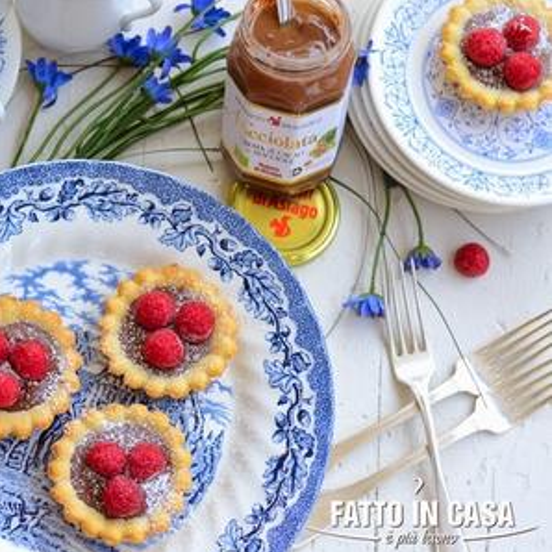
how long is the thing, the jar lid
(a) 6cm (b) 13cm (c) 28cm (d) 3cm
Answer:
(a) 6cm
Judging by the image, how wide do you think the tart in shallow plate at (121, 473) is?
(a) 5cm (b) 7cm
Answer:
(b) 7cm
How wide do my fingers need to spread to hold the tart pastry crust at (91, 514)?
(a) 21cm (b) 12cm (c) 7cm (d) 35cm
Answer:
(c) 7cm
Give me the depth of the jar lid.
(a) 200cm (b) 111cm
Answer:
(b) 111cm
